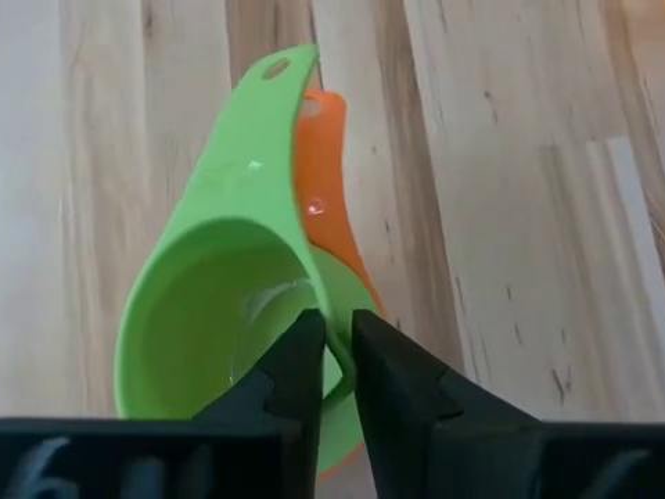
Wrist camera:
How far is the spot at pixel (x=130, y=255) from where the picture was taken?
203mm

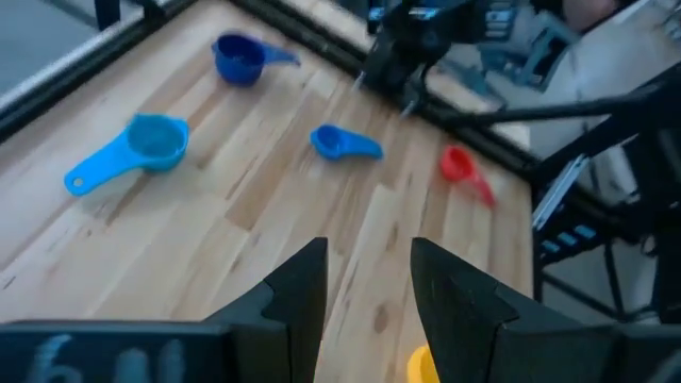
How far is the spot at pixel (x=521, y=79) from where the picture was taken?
1961mm

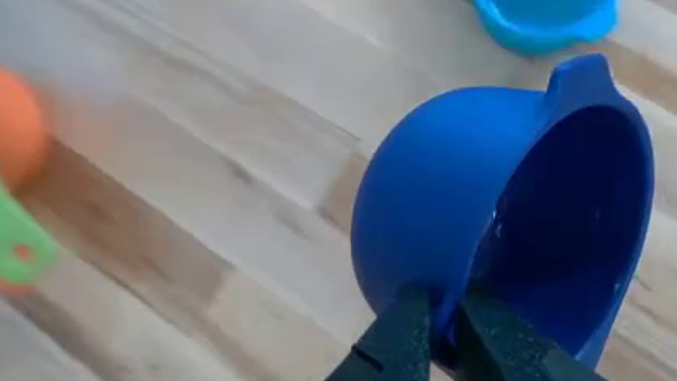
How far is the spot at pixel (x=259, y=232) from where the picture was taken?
277mm

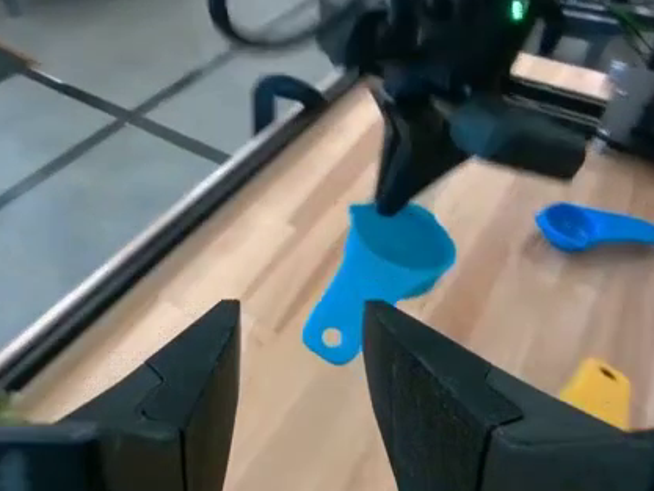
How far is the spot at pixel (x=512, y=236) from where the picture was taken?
542mm

